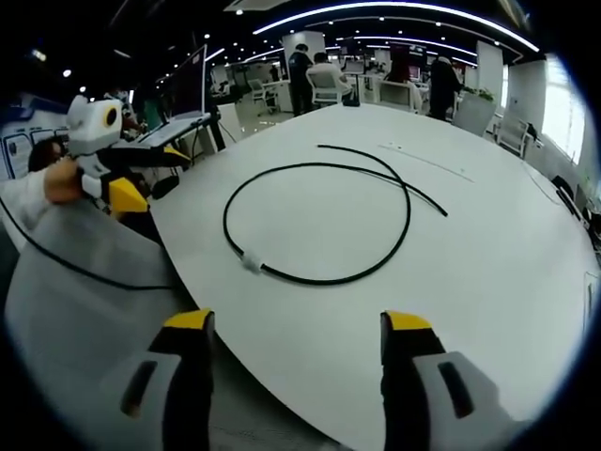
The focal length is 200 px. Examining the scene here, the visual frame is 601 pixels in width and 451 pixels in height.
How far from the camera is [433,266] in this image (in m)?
0.23

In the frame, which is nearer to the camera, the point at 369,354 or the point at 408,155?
the point at 369,354

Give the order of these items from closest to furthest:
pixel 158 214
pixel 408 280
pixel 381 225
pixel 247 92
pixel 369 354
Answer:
pixel 369 354 → pixel 408 280 → pixel 381 225 → pixel 158 214 → pixel 247 92

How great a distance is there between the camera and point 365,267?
0.25 m

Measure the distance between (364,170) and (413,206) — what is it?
0.463ft

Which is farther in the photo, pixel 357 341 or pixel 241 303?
pixel 241 303

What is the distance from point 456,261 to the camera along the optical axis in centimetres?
22.2

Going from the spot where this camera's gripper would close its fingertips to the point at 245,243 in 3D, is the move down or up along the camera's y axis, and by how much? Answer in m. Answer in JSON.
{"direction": "up", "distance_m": 0.035}

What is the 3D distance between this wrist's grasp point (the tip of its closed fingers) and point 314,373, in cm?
9.6

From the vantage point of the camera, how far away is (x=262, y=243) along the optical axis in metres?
0.30

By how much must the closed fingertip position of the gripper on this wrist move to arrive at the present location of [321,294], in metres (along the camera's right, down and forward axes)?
(0.022, 0.020, 0.103)

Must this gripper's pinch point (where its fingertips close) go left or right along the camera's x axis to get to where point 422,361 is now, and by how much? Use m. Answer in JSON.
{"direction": "right", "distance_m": 0.038}

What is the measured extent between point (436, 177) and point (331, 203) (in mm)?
274

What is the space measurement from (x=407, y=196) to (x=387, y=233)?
0.11 meters

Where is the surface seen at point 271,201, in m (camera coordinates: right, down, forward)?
(-0.053, -0.048, 0.371)

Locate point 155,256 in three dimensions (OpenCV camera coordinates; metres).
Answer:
(-0.269, 0.054, 0.294)

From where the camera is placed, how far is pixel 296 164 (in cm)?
45.6

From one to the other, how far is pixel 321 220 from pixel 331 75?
266.7cm

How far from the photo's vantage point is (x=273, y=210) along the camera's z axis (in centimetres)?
35.1

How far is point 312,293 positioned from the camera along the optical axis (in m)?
0.23

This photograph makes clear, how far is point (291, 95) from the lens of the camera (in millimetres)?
3249

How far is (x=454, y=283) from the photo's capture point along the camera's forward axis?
7.90 inches

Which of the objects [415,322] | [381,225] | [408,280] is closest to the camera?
[415,322]

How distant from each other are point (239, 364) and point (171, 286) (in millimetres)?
183

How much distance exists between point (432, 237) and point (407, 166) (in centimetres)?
22.5

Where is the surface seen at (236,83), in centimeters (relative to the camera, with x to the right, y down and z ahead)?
(-188.4, -423.9, 449.4)

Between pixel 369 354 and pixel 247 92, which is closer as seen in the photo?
pixel 369 354
